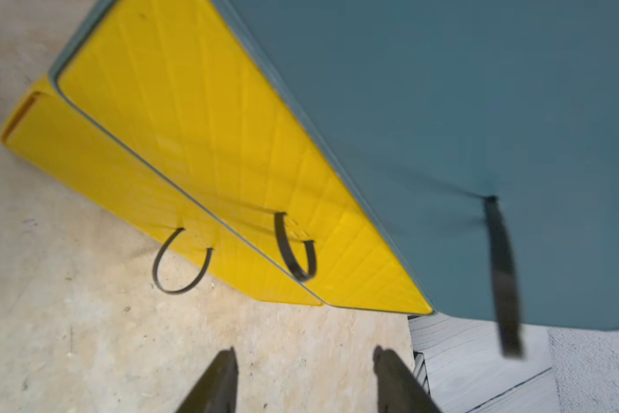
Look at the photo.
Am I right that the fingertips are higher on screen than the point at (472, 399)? yes
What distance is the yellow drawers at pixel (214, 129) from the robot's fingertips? 2.8 inches
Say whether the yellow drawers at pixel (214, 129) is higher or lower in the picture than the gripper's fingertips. higher
